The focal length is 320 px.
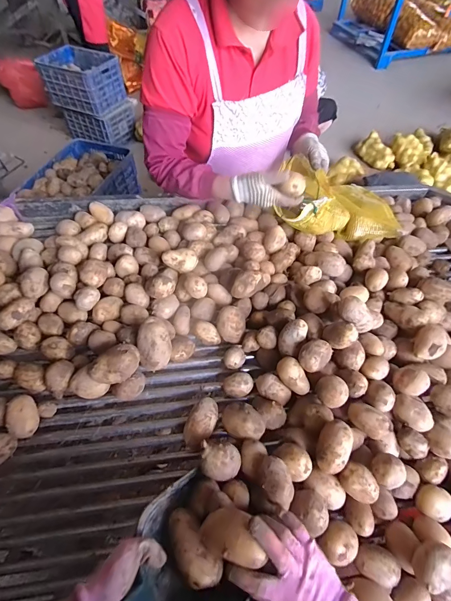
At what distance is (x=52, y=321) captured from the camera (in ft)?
2.329

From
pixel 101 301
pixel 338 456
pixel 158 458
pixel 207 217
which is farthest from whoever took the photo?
pixel 207 217

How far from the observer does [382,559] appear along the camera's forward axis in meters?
0.490

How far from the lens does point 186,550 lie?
0.441 m

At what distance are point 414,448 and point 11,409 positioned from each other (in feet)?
2.348

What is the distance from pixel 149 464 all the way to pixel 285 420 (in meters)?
0.271

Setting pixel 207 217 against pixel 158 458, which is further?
pixel 207 217

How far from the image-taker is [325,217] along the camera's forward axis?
824 mm

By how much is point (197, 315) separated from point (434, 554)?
1.875 ft

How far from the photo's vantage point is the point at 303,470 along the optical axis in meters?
0.529

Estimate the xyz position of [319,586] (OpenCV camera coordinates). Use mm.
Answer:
(118, 358, 401)

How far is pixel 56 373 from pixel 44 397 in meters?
0.079

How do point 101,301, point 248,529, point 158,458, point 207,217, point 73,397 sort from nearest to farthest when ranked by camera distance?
point 248,529
point 158,458
point 73,397
point 101,301
point 207,217

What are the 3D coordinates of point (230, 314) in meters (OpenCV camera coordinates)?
(0.011, 0.030, 0.704)

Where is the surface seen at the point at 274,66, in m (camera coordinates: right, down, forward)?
(0.112, -0.534, 0.731)

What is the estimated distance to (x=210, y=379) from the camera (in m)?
0.678

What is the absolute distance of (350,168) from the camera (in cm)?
250.3

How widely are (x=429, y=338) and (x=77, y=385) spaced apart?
71.1 centimetres

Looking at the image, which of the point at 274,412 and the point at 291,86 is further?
the point at 291,86

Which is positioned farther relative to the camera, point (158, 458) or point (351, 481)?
point (158, 458)

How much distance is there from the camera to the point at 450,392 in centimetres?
60.9

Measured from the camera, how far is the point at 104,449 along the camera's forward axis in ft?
1.983

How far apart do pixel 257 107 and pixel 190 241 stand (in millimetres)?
351
